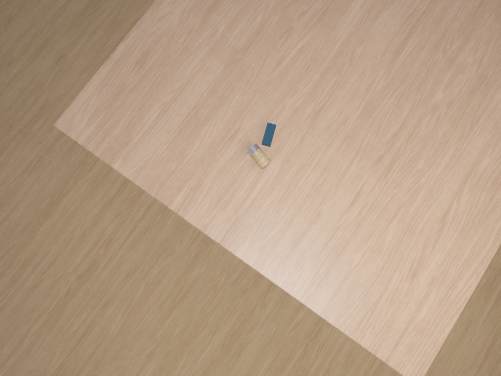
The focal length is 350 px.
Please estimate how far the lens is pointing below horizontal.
about 81°
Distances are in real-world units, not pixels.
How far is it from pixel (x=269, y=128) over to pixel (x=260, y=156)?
about 8.5 centimeters
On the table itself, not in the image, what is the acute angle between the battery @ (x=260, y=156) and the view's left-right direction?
about 50°
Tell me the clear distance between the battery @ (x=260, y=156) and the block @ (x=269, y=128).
about 1.3 centimeters
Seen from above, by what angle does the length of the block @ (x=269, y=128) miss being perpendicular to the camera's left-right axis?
about 20°
